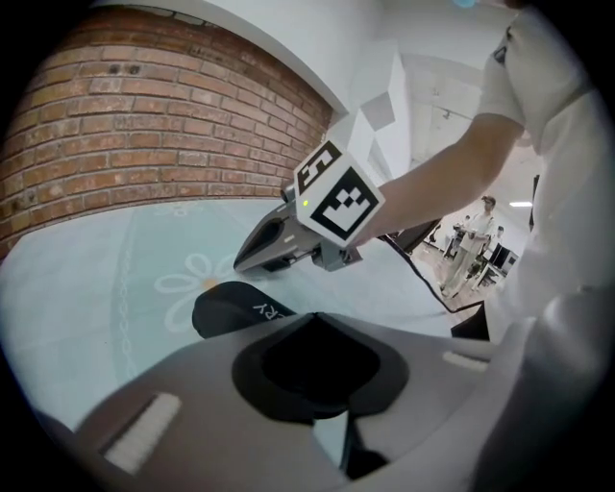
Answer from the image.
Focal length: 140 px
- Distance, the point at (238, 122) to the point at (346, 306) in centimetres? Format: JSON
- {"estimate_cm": 73.9}
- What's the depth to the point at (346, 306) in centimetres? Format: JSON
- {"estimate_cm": 21.5}
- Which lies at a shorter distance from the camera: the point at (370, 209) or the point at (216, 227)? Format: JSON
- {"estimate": "point at (370, 209)"}
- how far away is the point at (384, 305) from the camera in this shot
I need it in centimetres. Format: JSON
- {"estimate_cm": 23.6}
